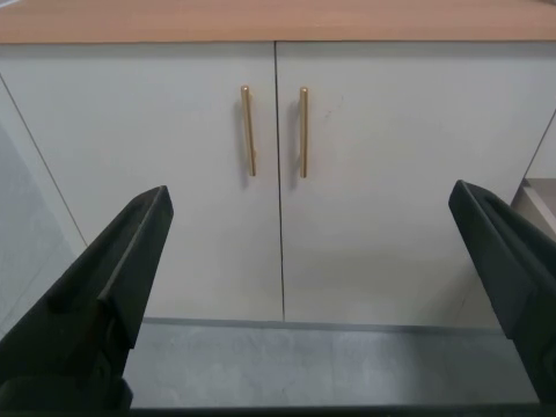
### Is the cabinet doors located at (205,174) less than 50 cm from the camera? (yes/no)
No.

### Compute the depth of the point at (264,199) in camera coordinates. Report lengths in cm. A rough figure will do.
66 cm.

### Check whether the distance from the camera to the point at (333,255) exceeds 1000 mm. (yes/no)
No.

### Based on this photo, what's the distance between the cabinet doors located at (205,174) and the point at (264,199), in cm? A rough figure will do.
11 cm.

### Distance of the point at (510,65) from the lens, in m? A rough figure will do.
0.49 m.

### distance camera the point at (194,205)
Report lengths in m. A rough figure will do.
0.68 m.

